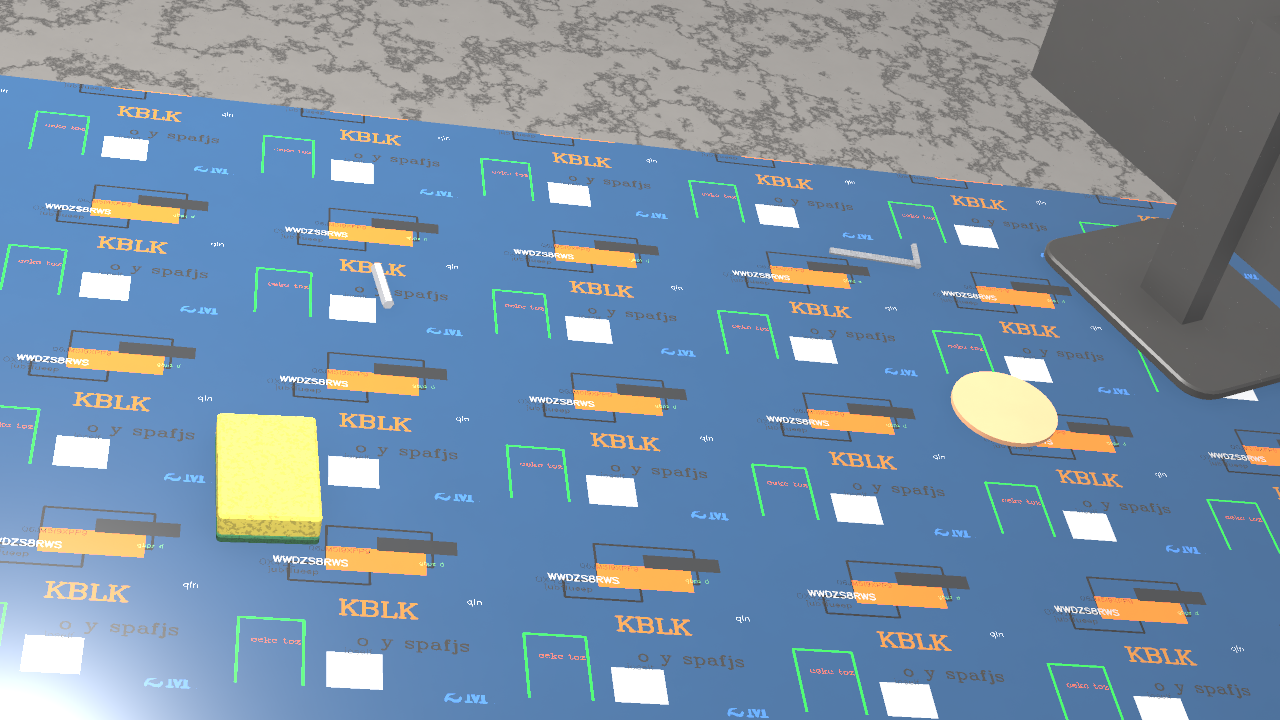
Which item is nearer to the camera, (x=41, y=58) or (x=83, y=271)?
(x=83, y=271)

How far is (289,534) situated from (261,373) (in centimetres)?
17.6

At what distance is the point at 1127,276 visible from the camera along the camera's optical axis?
1821 millimetres

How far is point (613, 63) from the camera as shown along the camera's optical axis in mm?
3665

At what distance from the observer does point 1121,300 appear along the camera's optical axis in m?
1.790

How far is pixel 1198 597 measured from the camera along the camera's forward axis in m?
1.522

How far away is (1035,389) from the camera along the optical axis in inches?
65.92

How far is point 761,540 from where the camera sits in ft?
4.839

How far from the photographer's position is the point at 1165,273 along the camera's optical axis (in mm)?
1784

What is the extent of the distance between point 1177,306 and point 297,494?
80.6 cm

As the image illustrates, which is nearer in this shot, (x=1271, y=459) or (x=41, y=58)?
(x=1271, y=459)

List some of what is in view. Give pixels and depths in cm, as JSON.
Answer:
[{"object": "coaster", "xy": [1004, 409], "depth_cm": 164.5}, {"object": "hex key", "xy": [881, 257], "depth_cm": 177.6}]

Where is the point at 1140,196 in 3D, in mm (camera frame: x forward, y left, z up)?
(3675, -885, 289)

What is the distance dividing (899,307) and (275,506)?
600mm

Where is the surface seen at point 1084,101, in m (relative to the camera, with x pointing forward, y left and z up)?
(1.866, -0.399, 0.232)

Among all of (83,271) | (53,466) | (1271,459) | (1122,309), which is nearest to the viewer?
(53,466)

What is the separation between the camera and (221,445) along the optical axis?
140.3 cm

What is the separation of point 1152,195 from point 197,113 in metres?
2.326
